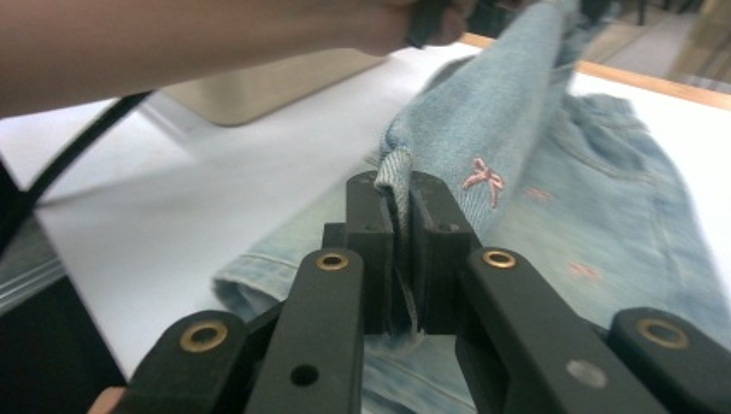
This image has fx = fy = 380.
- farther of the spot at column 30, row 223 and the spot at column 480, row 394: spot at column 30, row 223
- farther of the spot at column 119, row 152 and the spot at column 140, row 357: spot at column 119, row 152
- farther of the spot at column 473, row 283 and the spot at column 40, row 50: spot at column 40, row 50
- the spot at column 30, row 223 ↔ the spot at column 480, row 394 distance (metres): 0.340
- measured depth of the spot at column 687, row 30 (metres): 2.610
